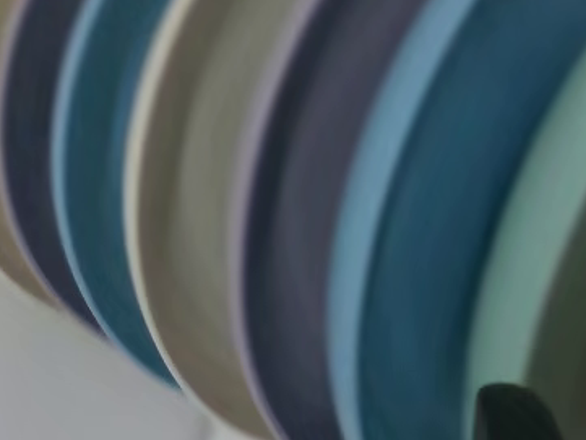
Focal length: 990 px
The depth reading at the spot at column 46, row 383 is 48 centimeters.
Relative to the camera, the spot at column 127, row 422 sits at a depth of 50 centimeters.
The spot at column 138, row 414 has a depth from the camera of 50 centimeters.
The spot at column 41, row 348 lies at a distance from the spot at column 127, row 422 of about 6 centimeters.
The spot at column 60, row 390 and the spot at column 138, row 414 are 4 centimeters apart.
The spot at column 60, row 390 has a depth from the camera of 48 centimeters.
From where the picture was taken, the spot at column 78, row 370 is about 48 centimeters away.
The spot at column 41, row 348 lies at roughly 47 centimeters from the camera.
